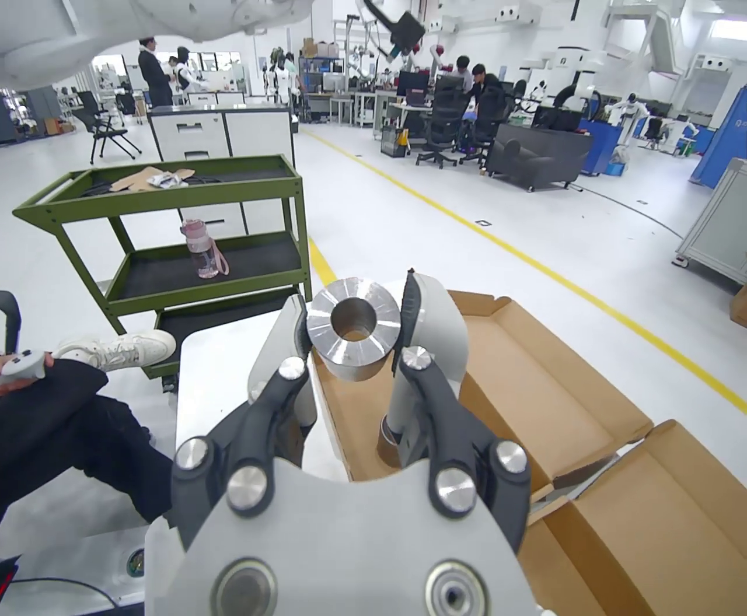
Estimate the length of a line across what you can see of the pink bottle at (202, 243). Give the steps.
True span: about 20.8 cm
Edges: (193, 219), (215, 275)
Span in the image = sqrt((215 - 193)^2 + (275 - 219)^2) = 60 px
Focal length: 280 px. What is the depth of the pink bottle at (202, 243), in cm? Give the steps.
Depth = focal length * true span / span in the image = 280 * 20.8 / 60 = 97.1 cm
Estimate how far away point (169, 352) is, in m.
0.717
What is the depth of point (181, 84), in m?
3.306
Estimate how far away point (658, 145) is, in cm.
475.3
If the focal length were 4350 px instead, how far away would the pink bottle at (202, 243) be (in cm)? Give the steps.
Depth = focal length * true span / span in the image = 4350 * 20.8 / 60 = 1508.0 cm
